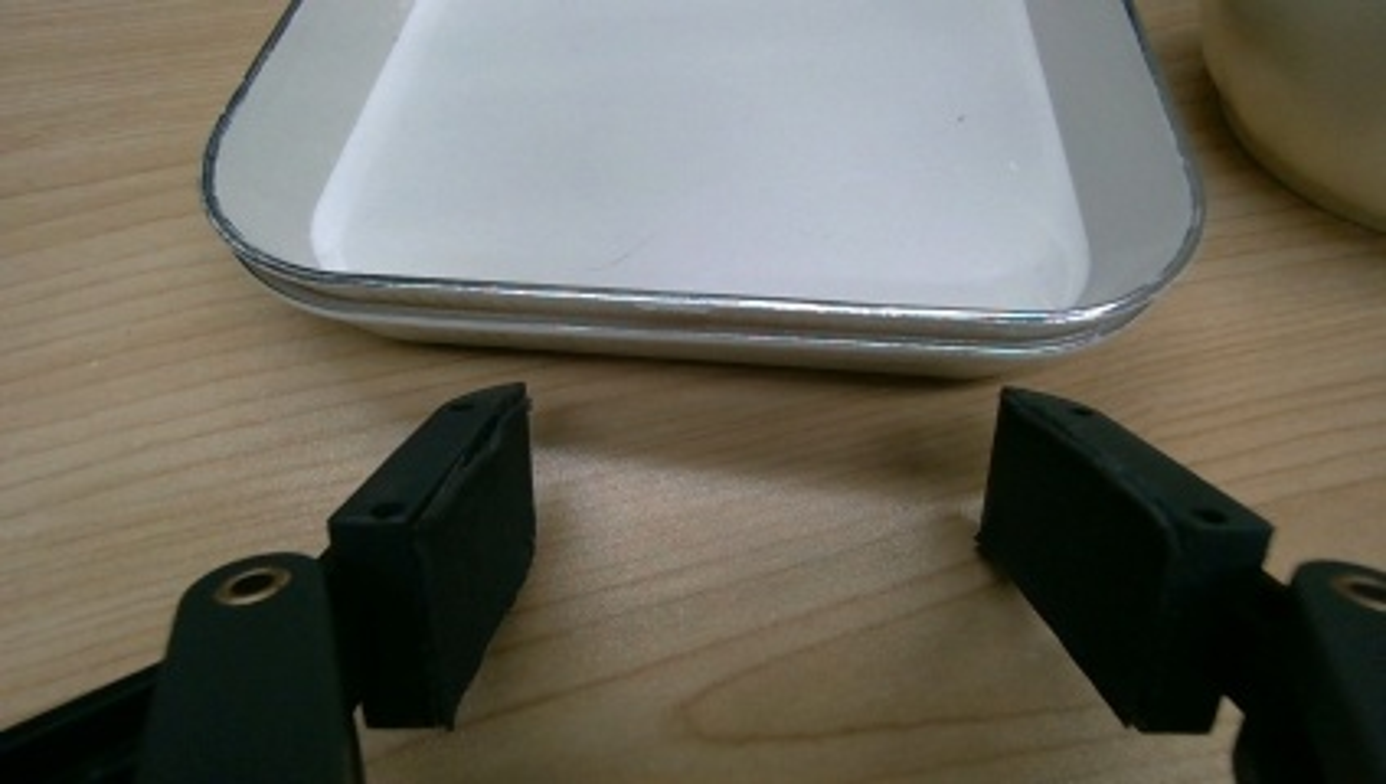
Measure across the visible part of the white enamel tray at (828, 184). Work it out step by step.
Real size ≈ 14.8 cm
Edges: (204, 187), (1198, 187)
Size in pixels = 1198 - 204 = 994 px
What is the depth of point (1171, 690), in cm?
6.4
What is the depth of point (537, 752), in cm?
9.2
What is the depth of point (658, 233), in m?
0.127
